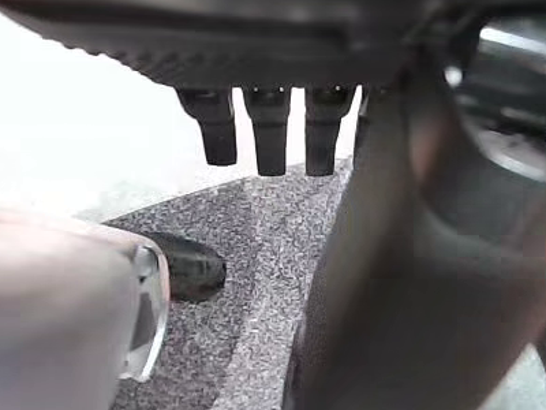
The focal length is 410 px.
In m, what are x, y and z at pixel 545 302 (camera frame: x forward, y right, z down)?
(0.067, 0.045, 0.016)

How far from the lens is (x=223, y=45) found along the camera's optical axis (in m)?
0.065

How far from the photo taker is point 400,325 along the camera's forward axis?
76 mm

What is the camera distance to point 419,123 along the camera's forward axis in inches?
2.37

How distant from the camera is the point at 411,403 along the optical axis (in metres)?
0.088

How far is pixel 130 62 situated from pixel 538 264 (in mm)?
74

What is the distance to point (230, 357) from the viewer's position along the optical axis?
53.0 cm

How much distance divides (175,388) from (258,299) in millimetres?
138

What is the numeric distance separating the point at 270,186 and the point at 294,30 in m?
0.505

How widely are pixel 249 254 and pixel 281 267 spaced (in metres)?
0.047

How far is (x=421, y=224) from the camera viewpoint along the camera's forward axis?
0.203 ft

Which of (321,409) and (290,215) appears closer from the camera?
(321,409)

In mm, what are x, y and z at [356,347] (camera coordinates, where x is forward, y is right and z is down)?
(86, 17, 29)

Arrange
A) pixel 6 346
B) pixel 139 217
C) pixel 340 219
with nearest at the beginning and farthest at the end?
pixel 340 219 → pixel 6 346 → pixel 139 217

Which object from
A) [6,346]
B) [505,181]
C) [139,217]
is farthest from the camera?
[139,217]

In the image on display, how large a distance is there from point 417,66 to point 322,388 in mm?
78

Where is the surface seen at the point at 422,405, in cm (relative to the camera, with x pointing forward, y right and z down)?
(8.7, 3.1, 4.2)

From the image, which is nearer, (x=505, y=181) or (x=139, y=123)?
(x=505, y=181)

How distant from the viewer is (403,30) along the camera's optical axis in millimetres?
57

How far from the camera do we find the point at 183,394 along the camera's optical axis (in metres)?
0.511

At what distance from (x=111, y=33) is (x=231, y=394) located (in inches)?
20.80

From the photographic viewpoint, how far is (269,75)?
7.4cm

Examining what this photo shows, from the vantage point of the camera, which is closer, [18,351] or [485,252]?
[485,252]
